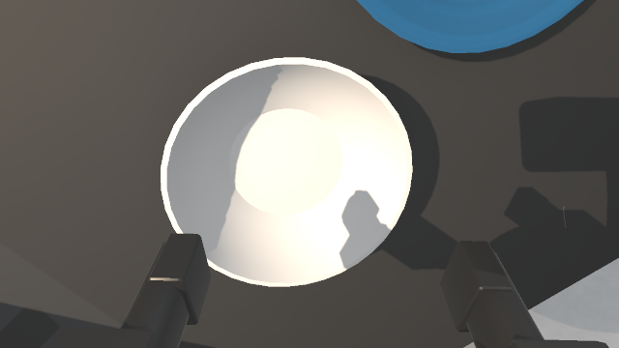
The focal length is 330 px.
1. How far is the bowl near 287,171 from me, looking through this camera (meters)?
0.215 m
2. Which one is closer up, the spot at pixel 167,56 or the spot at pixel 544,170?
The spot at pixel 167,56
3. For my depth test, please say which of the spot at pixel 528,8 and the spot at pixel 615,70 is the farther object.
The spot at pixel 615,70
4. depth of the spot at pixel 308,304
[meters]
0.271 m
